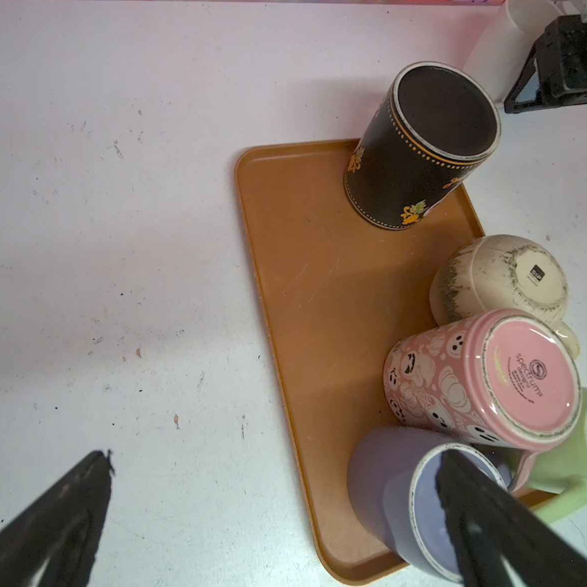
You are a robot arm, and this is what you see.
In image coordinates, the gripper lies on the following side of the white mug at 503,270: left.
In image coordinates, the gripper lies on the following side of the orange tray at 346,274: left.
